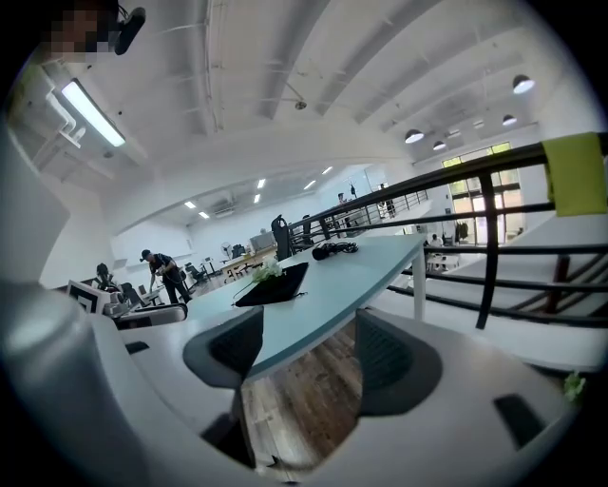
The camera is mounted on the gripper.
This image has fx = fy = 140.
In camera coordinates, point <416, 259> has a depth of 58 centimeters.
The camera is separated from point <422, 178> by 57 centimeters.
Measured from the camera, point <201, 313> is 53 centimeters away.
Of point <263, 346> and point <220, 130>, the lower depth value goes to point <263, 346>.
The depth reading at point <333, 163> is 352 centimeters.
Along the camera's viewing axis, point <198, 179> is 220 centimeters out.
